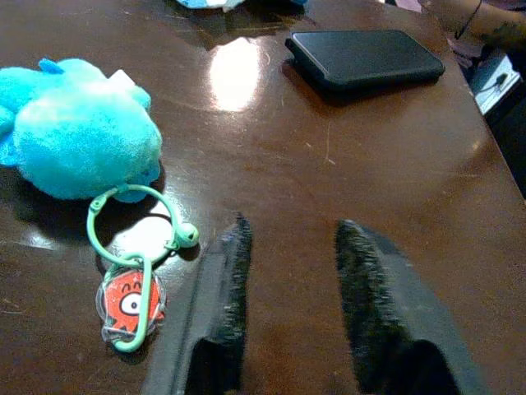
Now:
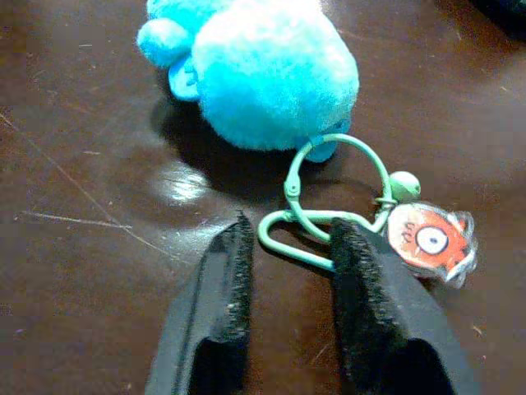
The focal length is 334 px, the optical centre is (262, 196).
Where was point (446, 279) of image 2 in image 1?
hidden
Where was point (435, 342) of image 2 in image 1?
on the gripper
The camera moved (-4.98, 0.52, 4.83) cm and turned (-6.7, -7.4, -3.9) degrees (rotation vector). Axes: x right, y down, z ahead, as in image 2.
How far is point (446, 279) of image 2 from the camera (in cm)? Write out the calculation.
Match in image 1: hidden, so can't triangulate
Depth by eye ~ 10.6 cm
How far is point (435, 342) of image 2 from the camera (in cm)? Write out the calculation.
Match in image 1: it moves with the camera, so can't triangulate
Depth by eye ~ 6.4 cm
